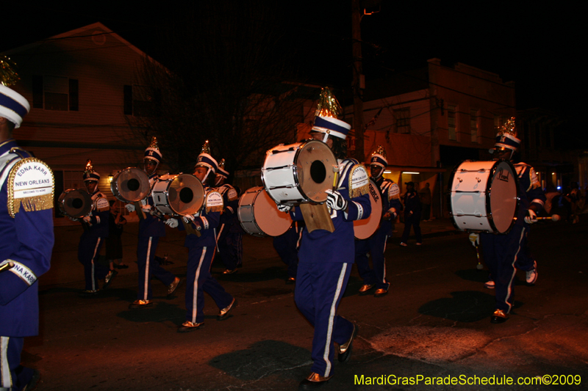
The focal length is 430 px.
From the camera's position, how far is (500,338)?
473cm

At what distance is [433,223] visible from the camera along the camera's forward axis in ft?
67.8

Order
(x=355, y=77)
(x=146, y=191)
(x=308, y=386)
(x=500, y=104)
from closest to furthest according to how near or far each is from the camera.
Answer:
1. (x=308, y=386)
2. (x=146, y=191)
3. (x=355, y=77)
4. (x=500, y=104)

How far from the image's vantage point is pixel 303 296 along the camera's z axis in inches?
151

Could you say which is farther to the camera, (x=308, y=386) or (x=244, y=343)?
(x=244, y=343)

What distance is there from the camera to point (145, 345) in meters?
4.77

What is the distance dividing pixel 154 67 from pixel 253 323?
13.0m

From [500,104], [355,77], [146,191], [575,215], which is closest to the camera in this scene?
[146,191]

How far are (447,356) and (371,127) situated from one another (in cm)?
2327

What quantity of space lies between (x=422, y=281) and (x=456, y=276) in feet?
2.80

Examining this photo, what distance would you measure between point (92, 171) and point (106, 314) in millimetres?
3315

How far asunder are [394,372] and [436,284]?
398 centimetres

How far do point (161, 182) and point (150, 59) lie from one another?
1270cm

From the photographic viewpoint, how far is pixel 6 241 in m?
2.41

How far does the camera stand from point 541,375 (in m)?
3.80

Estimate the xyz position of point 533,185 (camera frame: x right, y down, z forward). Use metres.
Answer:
(3.40, -0.14, 6.08)

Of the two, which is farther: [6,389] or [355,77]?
[355,77]

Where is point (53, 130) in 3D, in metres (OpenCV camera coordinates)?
(-10.43, -2.80, 18.58)

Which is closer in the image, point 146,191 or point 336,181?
point 336,181

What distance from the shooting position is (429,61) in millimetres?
23578

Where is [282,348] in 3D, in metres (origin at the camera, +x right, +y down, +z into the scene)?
(-0.12, 1.63, 4.54)

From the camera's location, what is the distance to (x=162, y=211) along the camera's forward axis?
579 cm

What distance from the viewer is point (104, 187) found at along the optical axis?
19.2m
